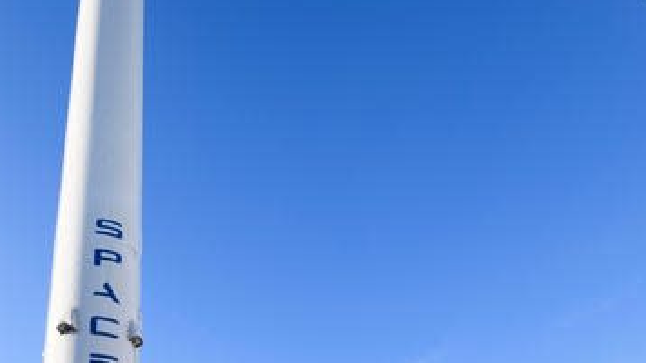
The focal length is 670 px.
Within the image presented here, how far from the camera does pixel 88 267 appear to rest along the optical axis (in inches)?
446

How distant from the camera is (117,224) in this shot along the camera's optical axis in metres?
12.1

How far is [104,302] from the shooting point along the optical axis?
437 inches

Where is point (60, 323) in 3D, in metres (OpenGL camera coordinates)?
(-4.45, -2.39, -10.62)

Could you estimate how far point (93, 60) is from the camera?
1405 cm

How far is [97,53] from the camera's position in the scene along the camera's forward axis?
14.1 metres

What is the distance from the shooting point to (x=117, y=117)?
44.0ft

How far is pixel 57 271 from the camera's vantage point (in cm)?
1152

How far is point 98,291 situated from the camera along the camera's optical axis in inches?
438

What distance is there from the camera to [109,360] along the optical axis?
10.6 m
